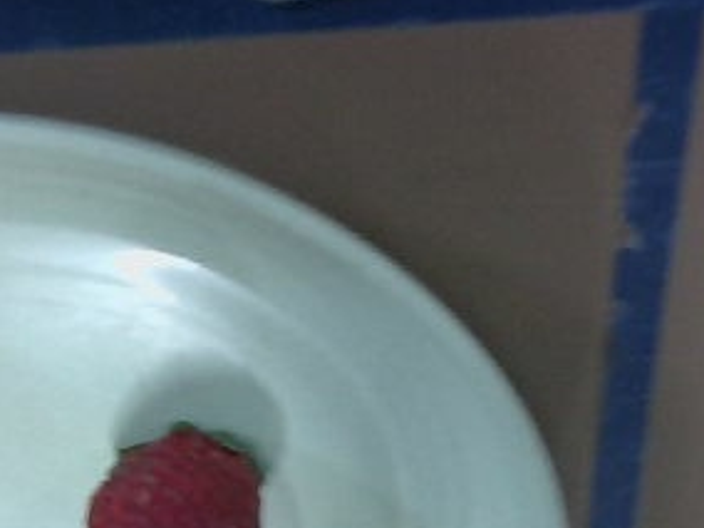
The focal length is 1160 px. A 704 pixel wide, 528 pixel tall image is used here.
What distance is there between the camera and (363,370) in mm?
198

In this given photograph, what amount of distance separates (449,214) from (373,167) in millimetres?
15

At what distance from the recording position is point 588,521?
231 mm

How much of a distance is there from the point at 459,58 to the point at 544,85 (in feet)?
0.045

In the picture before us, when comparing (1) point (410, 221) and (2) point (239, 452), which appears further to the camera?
(2) point (239, 452)

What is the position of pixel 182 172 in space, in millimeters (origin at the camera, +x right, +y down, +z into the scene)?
(-23, -12, 162)

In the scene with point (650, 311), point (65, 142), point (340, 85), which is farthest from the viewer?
point (650, 311)

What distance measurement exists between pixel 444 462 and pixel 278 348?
0.037 meters

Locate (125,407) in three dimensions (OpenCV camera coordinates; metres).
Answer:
(-0.041, 0.026, 0.209)

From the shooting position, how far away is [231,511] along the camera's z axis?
202mm

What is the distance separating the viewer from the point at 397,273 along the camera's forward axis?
170 millimetres

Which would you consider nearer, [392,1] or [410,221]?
[392,1]

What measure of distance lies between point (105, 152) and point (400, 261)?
0.057m

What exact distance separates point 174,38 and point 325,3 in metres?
0.023

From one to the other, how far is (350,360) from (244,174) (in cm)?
3.6

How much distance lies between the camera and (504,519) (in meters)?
0.208

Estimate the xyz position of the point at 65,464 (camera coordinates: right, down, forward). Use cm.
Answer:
(-5.3, 3.8, 21.7)

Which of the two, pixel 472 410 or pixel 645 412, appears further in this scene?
pixel 645 412

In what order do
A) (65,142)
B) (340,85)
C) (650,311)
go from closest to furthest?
1. (65,142)
2. (340,85)
3. (650,311)

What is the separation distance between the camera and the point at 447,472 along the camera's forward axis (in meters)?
0.209

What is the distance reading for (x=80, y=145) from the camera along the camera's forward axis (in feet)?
0.521

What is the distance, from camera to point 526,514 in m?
0.203

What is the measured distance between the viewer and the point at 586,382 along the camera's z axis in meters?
0.210
